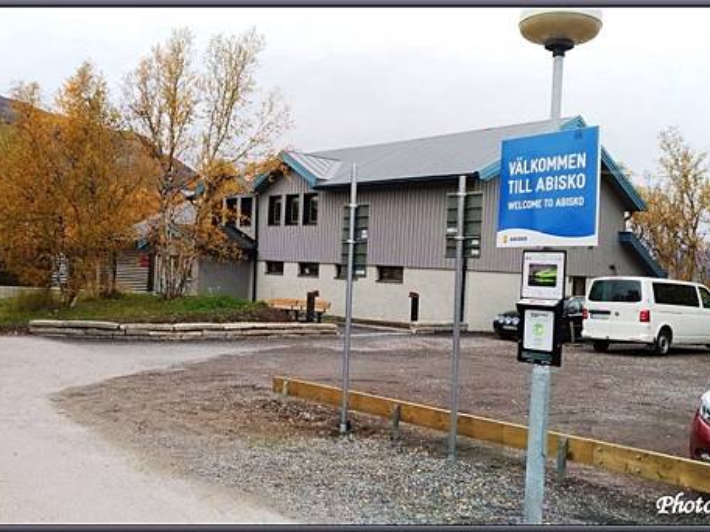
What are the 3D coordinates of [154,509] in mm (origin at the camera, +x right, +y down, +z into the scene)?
(-1477, 1798, 5412)

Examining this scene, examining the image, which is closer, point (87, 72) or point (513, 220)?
point (513, 220)

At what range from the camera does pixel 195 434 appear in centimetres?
803

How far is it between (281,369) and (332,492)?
7834 millimetres

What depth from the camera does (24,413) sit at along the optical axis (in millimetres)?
8913

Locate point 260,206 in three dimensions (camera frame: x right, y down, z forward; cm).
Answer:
(-437, -278, 3404)

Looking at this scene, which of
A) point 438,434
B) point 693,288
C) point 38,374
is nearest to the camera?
point 438,434

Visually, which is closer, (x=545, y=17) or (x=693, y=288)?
(x=545, y=17)

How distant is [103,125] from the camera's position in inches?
849

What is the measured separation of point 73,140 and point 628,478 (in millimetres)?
18576

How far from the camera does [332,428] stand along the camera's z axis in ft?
27.9

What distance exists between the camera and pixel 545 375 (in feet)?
17.3

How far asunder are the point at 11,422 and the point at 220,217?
62.8ft

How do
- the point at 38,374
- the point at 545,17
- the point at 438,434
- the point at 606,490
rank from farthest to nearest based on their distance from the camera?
the point at 38,374 > the point at 438,434 > the point at 606,490 > the point at 545,17

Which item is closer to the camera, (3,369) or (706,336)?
(3,369)

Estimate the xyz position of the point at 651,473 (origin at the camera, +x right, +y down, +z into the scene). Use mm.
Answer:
(2487, 1743, 6167)

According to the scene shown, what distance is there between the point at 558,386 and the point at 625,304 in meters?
6.76

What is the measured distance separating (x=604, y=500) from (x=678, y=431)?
348cm

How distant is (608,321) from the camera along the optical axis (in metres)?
18.5

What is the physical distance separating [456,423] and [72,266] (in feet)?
55.9

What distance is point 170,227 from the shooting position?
2530 cm

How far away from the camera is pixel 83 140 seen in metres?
21.0

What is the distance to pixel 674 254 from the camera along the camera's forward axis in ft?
122
